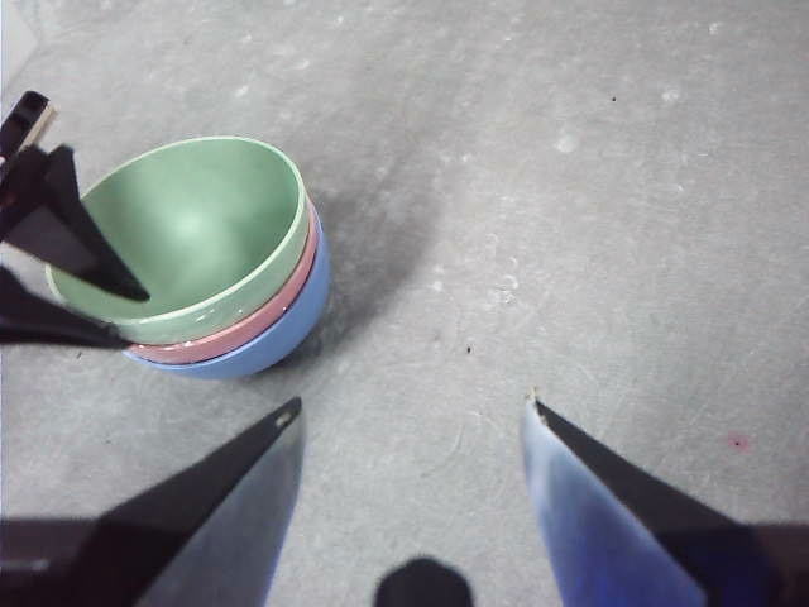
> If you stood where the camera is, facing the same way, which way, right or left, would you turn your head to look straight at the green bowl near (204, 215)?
left
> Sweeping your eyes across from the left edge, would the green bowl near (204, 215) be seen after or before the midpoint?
before
